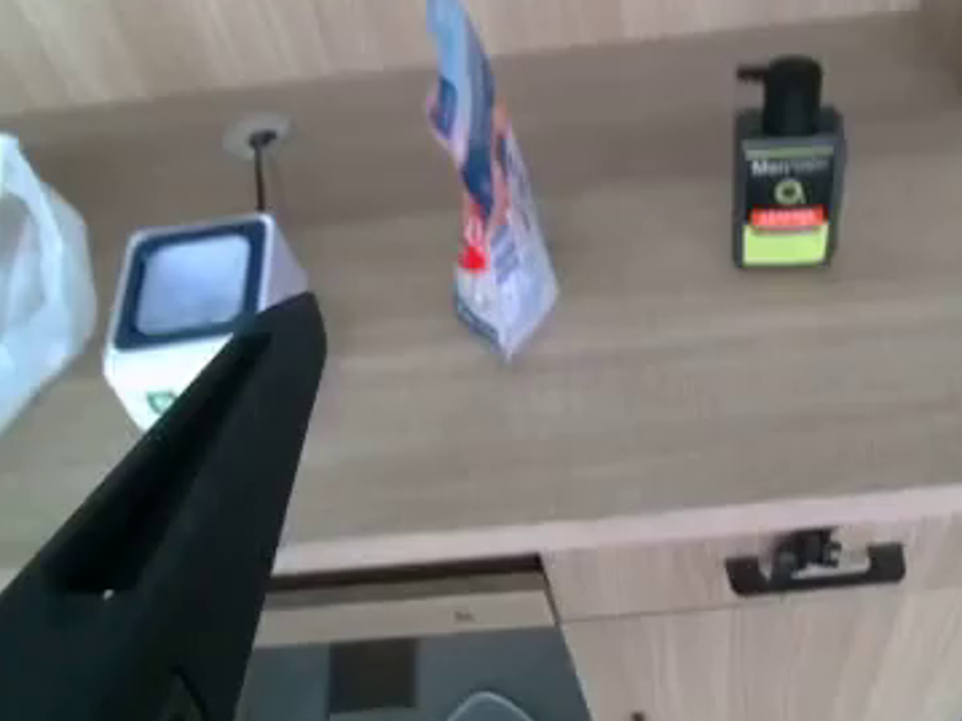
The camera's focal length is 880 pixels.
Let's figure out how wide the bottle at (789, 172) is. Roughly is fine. 64mm
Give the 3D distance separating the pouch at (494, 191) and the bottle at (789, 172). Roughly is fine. 179mm
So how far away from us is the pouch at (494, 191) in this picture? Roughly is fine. 469mm
